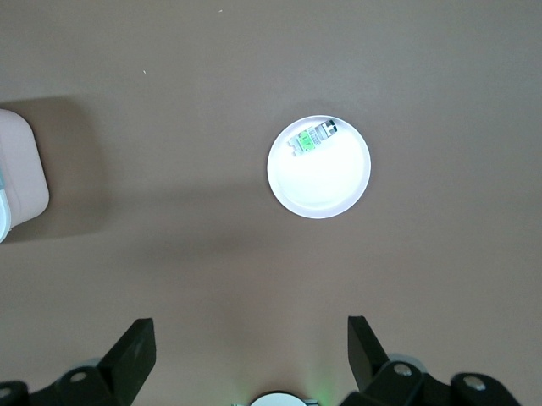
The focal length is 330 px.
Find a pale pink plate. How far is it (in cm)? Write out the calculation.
Position in the image: (322, 190)
Edge pixels: (267, 167), (370, 167)
Size in the image = 370 − 267 = 103 px
Real size ≈ 18.4 cm
Depth = focal length × real size / size in the image = 330 × 18.4 / 103 = 59.0 cm
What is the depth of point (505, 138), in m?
0.583
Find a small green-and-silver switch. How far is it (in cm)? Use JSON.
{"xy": [312, 138], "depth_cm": 56.1}
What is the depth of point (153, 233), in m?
0.631
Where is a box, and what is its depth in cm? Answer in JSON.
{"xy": [21, 169], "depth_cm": 53.4}
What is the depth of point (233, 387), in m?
0.706
